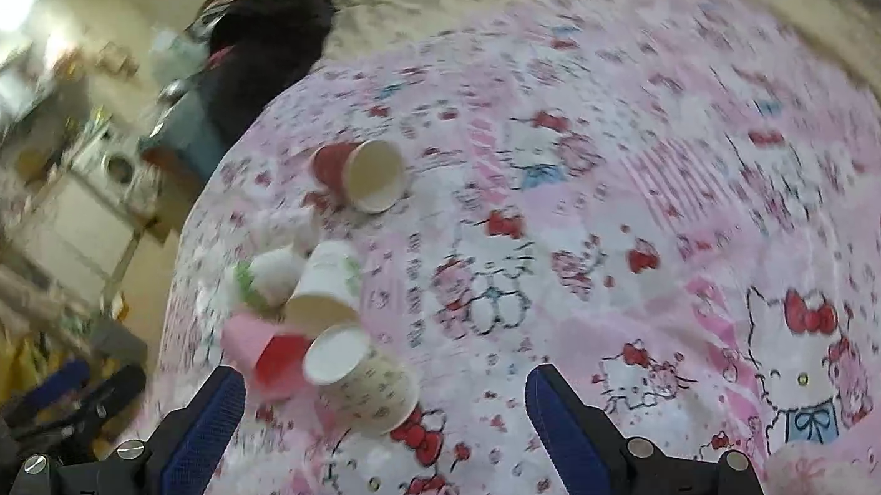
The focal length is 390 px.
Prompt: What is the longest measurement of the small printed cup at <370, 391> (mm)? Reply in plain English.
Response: The real-world length of the small printed cup at <370, 391> comes to approximately 91 millimetres.

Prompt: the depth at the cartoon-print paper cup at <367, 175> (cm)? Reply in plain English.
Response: The distance between the lens and the cartoon-print paper cup at <367, 175> is 43.1 centimetres.

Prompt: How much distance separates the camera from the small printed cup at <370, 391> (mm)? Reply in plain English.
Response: The small printed cup at <370, 391> is at a depth of 259 millimetres.

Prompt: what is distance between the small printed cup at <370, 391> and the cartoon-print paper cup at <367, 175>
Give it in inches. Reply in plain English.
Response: Between the small printed cup at <370, 391> and the cartoon-print paper cup at <367, 175>, the distance is 10.1 inches.

